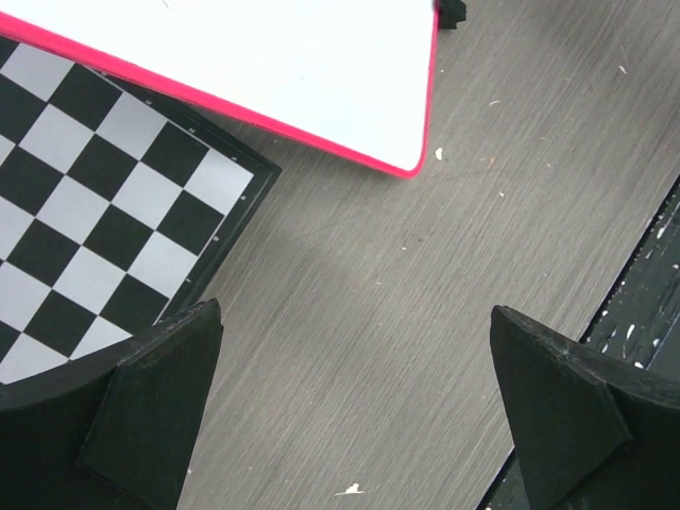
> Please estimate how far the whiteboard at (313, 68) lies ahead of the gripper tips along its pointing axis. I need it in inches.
6 in from the fingertips.
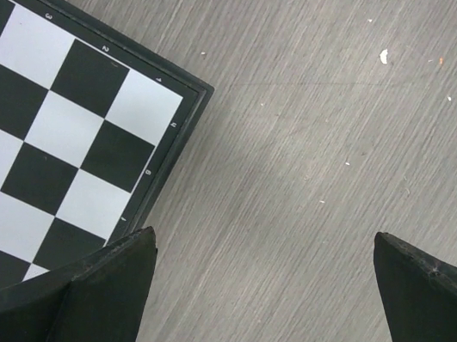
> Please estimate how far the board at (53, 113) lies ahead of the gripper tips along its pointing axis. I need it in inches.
4 in from the fingertips.
